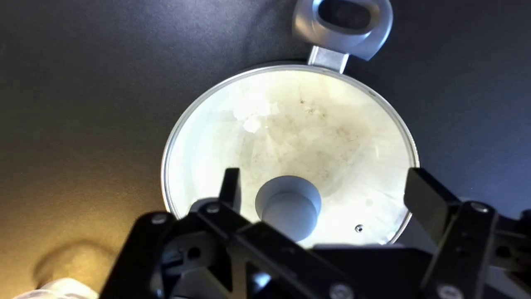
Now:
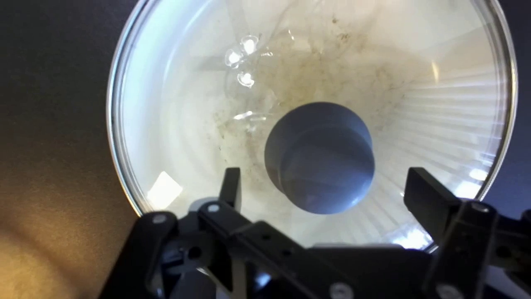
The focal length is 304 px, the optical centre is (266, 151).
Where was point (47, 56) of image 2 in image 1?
[116, 142]
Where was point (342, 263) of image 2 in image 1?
on the gripper
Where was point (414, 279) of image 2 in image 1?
on the gripper
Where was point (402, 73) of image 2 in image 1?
[356, 131]
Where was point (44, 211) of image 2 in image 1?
[121, 237]
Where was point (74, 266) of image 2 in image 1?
hidden
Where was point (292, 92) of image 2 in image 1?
[279, 150]
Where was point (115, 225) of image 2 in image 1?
hidden
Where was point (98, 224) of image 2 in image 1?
hidden
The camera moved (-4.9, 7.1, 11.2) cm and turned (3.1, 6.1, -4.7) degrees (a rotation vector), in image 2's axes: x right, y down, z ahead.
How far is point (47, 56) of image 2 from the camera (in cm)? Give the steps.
Same point in image 1: (116, 142)
Lens distortion: small
With the camera's turn undone = (116, 142) rotated by (-3.1, -6.1, 4.7) degrees = (74, 144)
Parallax in y = 144 - 56 = 88 px
Pixels from centre = 144 - 151 = -7 px
Depth = (focal length × move down - pixels from centre × move ahead) / parallax = (304 × 7.1 - (-7) × 11.2) / 88 = (2158.4 - (-78.4)) / 88 = 2236.8 / 88 = 25.4 cm
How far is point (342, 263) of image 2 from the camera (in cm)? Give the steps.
Same point in image 1: it moves with the camera, so can't triangulate
Depth by eye ≈ 9.0 cm
